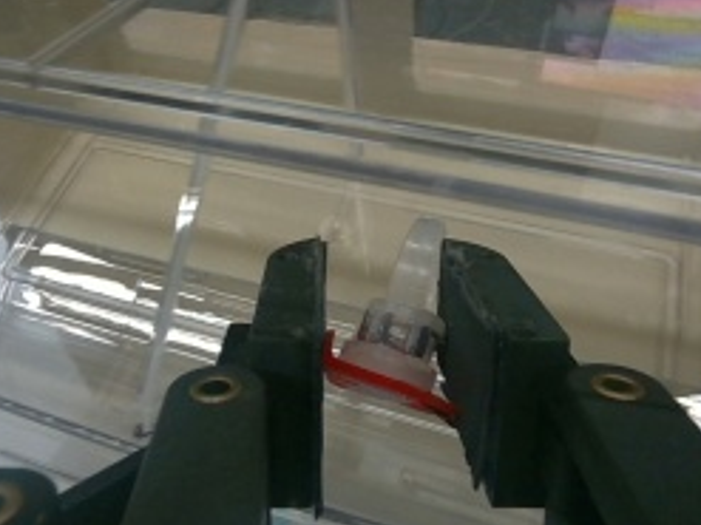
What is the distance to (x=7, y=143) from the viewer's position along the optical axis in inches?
9.13

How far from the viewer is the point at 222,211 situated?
0.782 ft

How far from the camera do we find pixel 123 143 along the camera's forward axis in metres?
0.255

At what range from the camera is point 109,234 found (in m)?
0.236

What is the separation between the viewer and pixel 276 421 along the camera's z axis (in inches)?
2.93

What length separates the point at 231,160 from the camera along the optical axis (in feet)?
0.815

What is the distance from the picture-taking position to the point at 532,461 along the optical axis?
76 millimetres

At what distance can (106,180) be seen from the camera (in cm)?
24.6

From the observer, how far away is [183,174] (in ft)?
0.809
